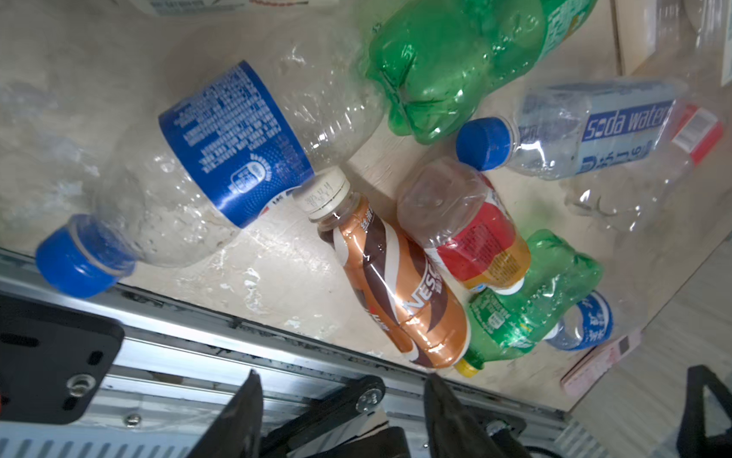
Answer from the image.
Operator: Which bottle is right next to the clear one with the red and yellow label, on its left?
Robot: The orange and brown bottle
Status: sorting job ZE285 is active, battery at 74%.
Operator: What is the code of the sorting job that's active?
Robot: The active sorting job is ZE285.
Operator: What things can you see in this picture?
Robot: I can see several clear and green plastic bottles, an orange and brown bottle with a white cap, a metal rail and black gripper parts.
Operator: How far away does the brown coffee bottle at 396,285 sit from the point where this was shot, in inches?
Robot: 7.1
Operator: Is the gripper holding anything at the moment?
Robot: No, nothing
